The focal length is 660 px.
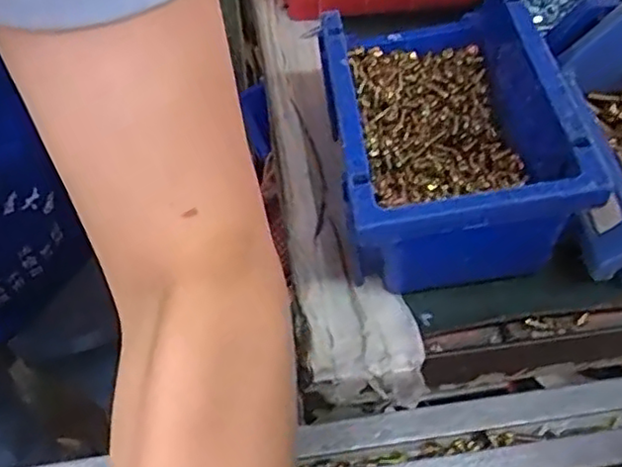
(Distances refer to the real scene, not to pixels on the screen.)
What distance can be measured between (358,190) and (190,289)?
0.087m

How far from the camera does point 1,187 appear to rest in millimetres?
532

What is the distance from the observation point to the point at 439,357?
0.972 feet

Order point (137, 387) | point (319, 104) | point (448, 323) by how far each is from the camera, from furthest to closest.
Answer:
point (319, 104), point (448, 323), point (137, 387)

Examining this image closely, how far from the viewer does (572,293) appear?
316 mm

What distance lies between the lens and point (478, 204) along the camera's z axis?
0.259 meters

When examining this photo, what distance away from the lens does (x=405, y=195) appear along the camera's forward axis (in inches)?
12.29

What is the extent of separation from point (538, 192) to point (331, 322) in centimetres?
11.1

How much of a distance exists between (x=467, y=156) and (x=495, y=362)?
0.349 ft

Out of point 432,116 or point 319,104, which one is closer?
point 432,116

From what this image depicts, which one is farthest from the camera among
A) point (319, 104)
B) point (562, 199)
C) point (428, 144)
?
point (319, 104)

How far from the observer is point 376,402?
0.313 metres

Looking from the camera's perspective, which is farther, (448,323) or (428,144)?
(428,144)

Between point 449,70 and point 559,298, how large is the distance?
14.1 centimetres

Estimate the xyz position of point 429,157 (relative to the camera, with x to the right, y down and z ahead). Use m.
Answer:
(0.059, -0.038, 0.331)

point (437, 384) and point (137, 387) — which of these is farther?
point (437, 384)

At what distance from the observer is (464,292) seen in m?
0.317

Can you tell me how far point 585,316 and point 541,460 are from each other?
0.069 meters

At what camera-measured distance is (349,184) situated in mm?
272

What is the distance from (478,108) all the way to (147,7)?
215 mm

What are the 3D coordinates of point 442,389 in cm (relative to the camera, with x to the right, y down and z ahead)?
(6.5, 7.7, 32.2)

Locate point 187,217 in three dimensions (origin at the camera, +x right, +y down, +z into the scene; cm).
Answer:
(-4.0, -0.5, 21.6)

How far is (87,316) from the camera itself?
800 mm
